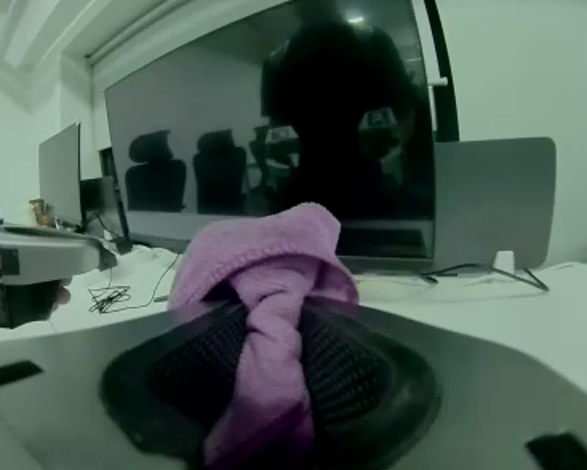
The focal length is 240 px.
**Question:** the spot at pixel x=146, y=8 or the spot at pixel x=367, y=322 nearer to camera
[A] the spot at pixel x=367, y=322
[B] the spot at pixel x=146, y=8
**Answer:** [A] the spot at pixel x=367, y=322

**Question:** 80 centimetres: is the spot at pixel x=135, y=294 farther than that from the camera?
[A] Yes
[B] No
**Answer:** [B] No

**Question:** What's the distance from my viewpoint to the spot at pixel x=55, y=195?
[A] 74 centimetres
[B] 150 centimetres
**Answer:** [A] 74 centimetres

**Question:** Please compute the straight-line distance between the spot at pixel x=135, y=294 and the spot at pixel x=146, y=8.
[A] 54 centimetres
[B] 113 centimetres
**Answer:** [B] 113 centimetres

**Question:** Let me check the distance from the spot at pixel x=367, y=322 to the spot at pixel x=231, y=368.
[A] 3 centimetres
[B] 6 centimetres
**Answer:** [B] 6 centimetres

**Question:** how far away is the spot at pixel x=235, y=318 from the camera in this shot
[A] 5 centimetres
[B] 10 centimetres
**Answer:** [B] 10 centimetres

**Question:** What's the length of the vector from the spot at pixel x=160, y=133 to the spot at pixel x=235, y=318?
[A] 206 centimetres
[B] 39 centimetres
[C] 119 centimetres
[D] 68 centimetres
**Answer:** [B] 39 centimetres

**Question:** Is the spot at pixel x=231, y=368 less than 8 centimetres away from where the picture was taken?
[A] No
[B] Yes
**Answer:** [A] No

